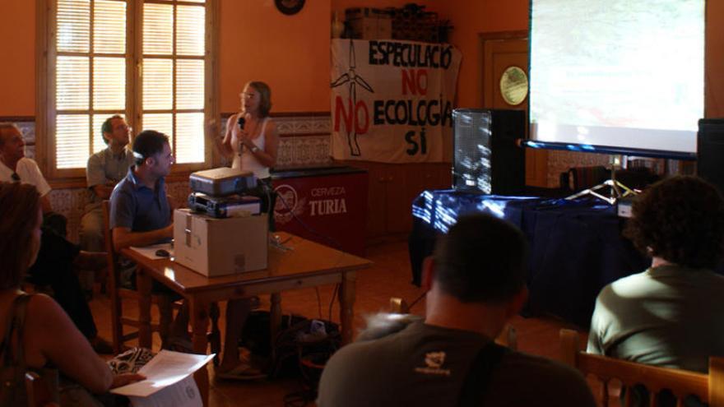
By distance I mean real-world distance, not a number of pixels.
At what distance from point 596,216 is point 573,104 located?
1166 mm

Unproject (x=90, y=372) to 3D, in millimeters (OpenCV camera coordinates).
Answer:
(-772, 480, 2488)

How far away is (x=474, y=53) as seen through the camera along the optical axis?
27.3 ft

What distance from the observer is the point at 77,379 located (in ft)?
8.11

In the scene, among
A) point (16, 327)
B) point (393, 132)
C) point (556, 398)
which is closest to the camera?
point (556, 398)

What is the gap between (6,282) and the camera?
2.38m

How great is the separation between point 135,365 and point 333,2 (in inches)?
212

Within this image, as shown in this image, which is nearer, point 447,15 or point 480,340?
point 480,340

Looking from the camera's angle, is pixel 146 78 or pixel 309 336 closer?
pixel 309 336

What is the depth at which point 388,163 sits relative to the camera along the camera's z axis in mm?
8055

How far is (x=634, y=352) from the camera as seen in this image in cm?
221

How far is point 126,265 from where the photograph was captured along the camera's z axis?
14.9 feet

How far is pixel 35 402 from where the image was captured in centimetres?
200

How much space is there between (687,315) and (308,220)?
5039 millimetres

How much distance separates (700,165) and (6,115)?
4.51m

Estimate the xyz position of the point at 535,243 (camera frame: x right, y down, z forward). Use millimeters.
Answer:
(1089, 253, 5492)

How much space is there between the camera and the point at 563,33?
19.9ft

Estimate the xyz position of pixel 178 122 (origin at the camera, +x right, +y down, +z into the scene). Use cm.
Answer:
(-144, -64, 684)

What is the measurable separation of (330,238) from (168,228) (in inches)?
115

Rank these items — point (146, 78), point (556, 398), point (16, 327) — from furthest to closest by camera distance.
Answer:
point (146, 78) > point (16, 327) > point (556, 398)

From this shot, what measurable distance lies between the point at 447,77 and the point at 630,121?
309cm

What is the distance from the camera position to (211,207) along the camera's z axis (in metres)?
3.74

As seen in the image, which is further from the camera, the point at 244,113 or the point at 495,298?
the point at 244,113
